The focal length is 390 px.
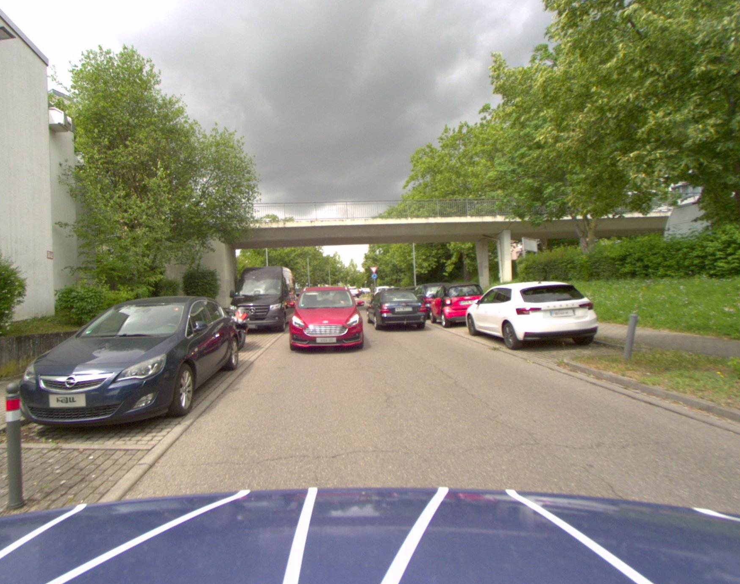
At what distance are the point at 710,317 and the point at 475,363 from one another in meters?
5.66

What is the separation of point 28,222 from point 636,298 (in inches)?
676

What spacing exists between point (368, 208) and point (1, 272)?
2045 cm

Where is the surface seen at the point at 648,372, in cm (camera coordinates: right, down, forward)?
(425, 127, 679)

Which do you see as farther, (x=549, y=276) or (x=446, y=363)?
(x=549, y=276)

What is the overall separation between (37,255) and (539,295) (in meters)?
12.4

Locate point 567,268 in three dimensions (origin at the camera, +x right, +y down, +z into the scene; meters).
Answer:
(8.35, -1.00, 18.42)

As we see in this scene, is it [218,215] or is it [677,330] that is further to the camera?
[218,215]

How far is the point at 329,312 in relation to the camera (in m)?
10.0

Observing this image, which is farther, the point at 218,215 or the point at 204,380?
the point at 218,215

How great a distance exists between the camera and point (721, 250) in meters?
12.3

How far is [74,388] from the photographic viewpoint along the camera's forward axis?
355 cm

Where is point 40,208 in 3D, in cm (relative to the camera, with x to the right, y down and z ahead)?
(-898, -227, 926)

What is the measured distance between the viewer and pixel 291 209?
78.2 ft

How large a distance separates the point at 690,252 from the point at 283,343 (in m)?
12.7

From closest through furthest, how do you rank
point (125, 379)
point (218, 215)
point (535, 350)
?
point (125, 379) → point (535, 350) → point (218, 215)

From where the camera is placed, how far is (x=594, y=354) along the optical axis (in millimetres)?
8945

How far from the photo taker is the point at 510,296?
9.36 m

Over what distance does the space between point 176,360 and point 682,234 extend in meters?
17.1

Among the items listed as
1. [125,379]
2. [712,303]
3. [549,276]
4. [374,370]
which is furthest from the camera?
[549,276]

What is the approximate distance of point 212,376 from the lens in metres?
5.59

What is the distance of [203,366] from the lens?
5.18m

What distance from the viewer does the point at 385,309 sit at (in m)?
12.9
